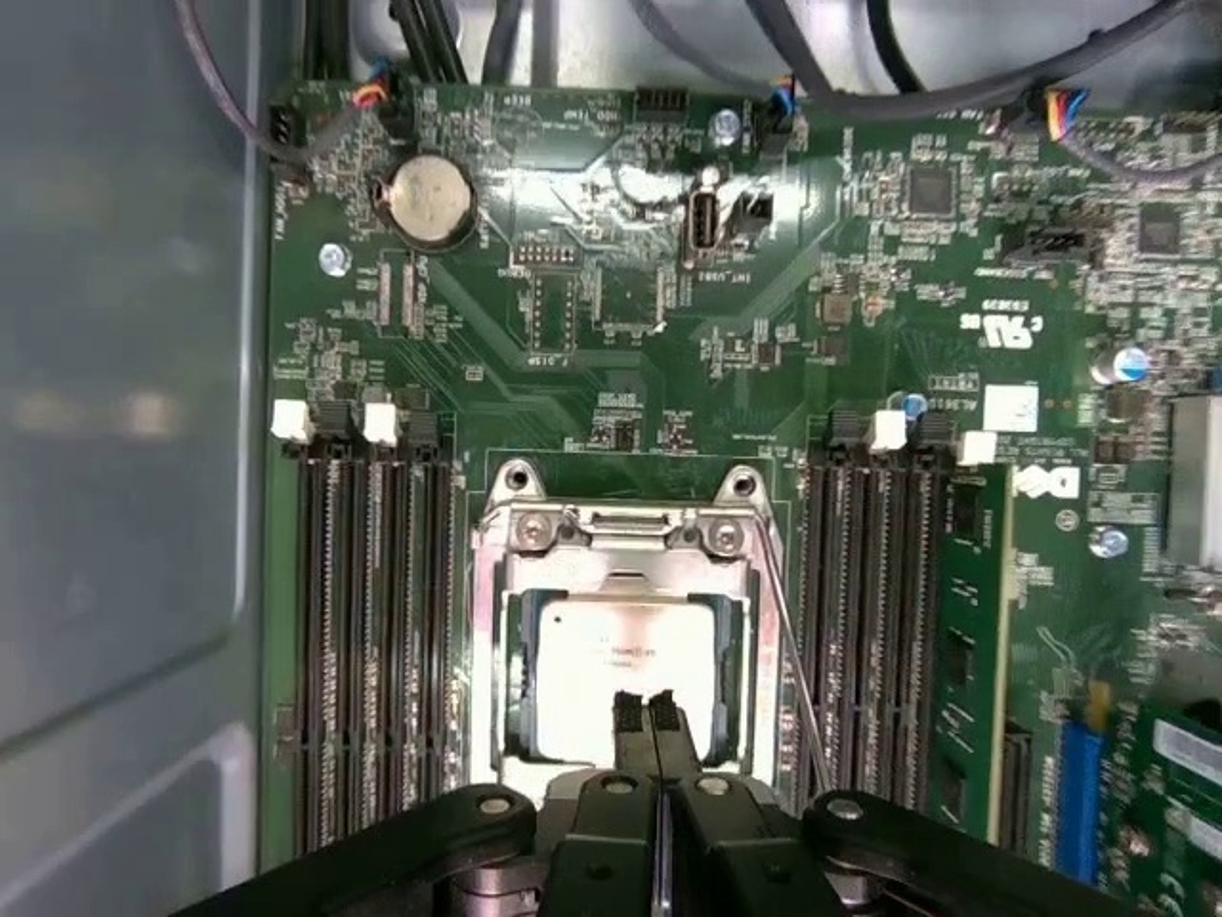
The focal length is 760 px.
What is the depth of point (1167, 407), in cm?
19.2
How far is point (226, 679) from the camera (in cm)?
17.7
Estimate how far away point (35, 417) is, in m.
0.115
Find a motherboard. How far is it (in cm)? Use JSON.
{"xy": [659, 377], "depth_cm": 19.0}
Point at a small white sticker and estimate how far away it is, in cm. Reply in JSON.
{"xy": [1012, 405], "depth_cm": 19.1}
